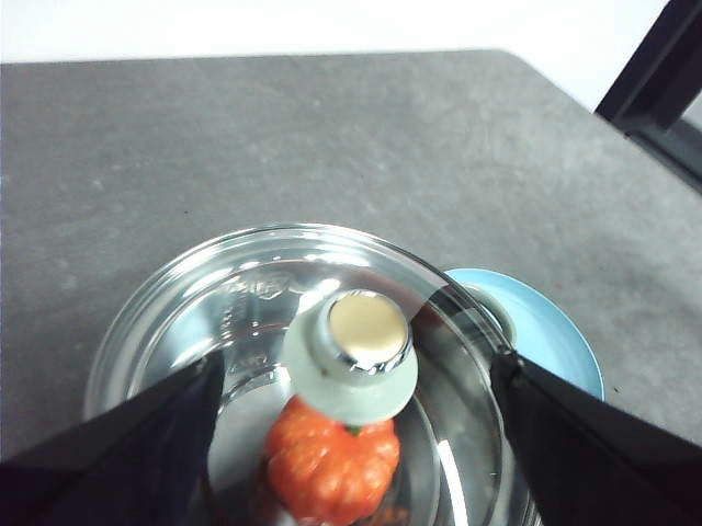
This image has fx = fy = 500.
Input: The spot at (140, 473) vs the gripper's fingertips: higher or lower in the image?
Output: Lower.
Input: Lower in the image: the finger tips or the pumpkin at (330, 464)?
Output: The pumpkin at (330, 464).
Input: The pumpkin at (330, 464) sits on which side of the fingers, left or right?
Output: Left.
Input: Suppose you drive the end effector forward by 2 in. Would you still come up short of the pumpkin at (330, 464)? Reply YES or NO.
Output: YES
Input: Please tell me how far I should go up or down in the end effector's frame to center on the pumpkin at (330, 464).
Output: Down by 5.2 in.
